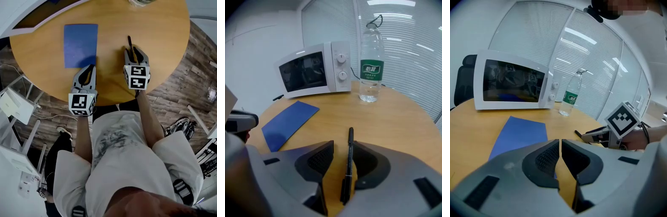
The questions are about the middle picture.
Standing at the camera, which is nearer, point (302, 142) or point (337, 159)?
point (337, 159)

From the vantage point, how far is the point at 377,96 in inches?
9.01

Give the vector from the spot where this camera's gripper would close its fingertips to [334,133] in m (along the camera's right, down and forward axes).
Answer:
(-0.008, 0.010, 0.050)

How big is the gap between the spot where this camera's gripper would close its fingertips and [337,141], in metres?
0.038

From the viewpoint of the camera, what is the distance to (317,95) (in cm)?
38.2

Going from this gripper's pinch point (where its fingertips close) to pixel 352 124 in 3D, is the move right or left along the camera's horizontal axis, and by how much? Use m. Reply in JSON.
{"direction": "right", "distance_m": 0.041}

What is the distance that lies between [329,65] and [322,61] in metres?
0.047

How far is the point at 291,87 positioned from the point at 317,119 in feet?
0.964

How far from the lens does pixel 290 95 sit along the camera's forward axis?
38.4 cm

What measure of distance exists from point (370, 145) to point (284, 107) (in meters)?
0.433

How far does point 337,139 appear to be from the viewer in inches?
5.56

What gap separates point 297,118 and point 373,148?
24.6cm

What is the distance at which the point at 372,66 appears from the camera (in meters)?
0.163

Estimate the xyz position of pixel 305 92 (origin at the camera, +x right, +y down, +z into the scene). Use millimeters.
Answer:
(-163, -91, 360)

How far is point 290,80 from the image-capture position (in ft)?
1.071

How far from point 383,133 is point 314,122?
202 mm

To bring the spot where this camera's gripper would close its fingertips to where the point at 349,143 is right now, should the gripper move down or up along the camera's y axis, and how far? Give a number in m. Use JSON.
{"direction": "down", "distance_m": 0.022}

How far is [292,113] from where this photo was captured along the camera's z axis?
25.3cm

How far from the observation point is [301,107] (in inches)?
11.12

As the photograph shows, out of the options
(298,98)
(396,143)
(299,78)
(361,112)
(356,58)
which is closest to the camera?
(396,143)

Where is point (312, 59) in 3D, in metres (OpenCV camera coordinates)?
(-0.105, -0.226, 0.254)

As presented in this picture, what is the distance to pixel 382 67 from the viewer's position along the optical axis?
6.36 inches

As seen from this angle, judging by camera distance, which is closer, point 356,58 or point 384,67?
point 384,67

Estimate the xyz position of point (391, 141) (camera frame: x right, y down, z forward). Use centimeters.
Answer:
(13.0, 7.7, 10.0)

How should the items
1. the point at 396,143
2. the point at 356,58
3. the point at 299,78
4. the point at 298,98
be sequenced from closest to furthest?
the point at 396,143 < the point at 299,78 < the point at 298,98 < the point at 356,58

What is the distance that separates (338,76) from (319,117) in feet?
0.663
